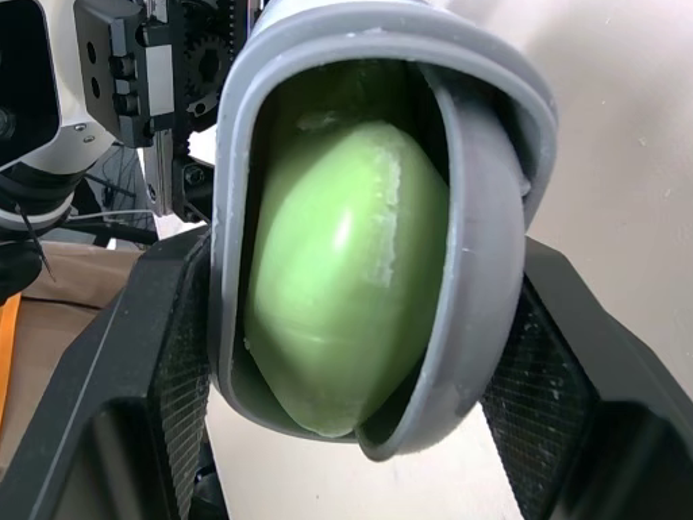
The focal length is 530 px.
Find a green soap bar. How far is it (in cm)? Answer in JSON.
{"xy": [354, 211], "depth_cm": 6.0}
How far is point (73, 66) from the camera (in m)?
0.156
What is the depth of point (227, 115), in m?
0.063
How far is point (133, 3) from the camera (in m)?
0.135
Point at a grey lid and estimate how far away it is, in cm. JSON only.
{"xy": [318, 22], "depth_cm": 6.0}
